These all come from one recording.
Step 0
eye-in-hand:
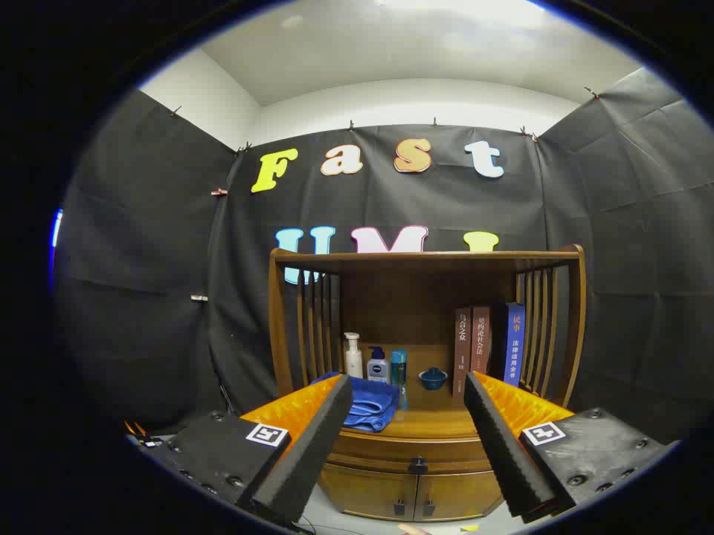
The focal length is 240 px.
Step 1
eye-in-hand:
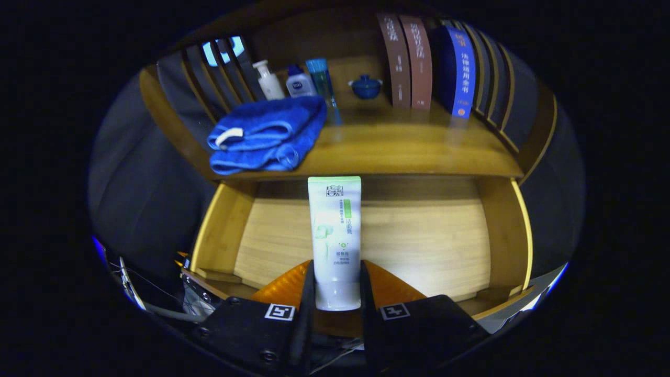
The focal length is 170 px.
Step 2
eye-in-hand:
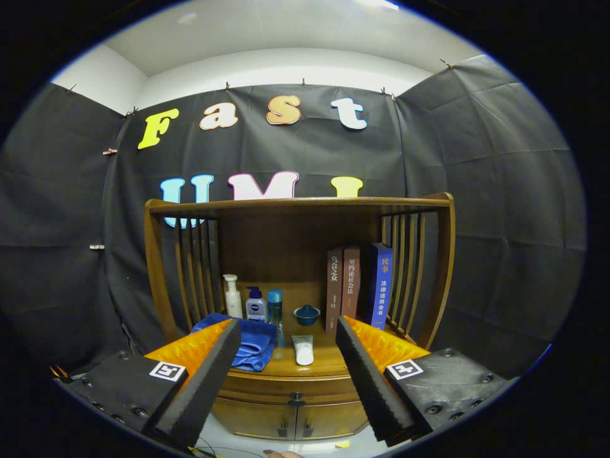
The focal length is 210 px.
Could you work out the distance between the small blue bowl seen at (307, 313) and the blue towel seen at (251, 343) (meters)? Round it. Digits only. 0.21
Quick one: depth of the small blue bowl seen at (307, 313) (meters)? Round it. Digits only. 0.53
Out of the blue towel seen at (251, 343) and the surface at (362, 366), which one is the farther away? blue towel seen at (251, 343)
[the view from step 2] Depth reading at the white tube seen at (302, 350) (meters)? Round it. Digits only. 0.38
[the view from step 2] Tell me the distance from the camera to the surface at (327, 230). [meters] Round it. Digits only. 0.64
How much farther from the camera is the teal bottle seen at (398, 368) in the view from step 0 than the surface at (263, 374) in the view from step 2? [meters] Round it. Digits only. 0.23
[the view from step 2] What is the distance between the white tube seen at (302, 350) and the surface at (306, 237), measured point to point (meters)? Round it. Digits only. 0.38
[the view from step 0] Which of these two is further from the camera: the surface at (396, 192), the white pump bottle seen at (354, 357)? surface at (396, 192)
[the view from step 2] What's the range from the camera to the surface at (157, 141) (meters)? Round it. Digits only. 0.95
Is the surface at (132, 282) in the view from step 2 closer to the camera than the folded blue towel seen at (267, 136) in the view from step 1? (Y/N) N
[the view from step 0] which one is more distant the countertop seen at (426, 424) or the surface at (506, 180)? surface at (506, 180)
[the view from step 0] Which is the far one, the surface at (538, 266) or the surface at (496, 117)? surface at (496, 117)
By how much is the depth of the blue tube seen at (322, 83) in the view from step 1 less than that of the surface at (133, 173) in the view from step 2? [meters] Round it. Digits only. 0.64
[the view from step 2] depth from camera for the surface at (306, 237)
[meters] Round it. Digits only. 0.64
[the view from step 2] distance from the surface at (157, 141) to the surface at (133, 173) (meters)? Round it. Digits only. 0.27
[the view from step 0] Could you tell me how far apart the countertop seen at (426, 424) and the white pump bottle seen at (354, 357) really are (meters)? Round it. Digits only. 0.26
